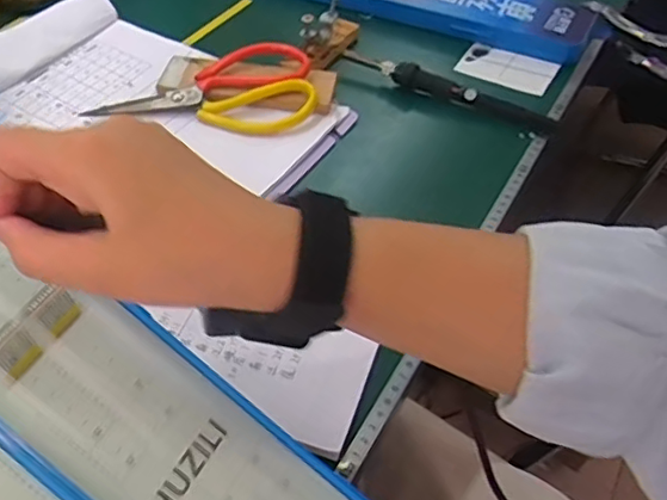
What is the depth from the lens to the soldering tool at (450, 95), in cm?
59.6
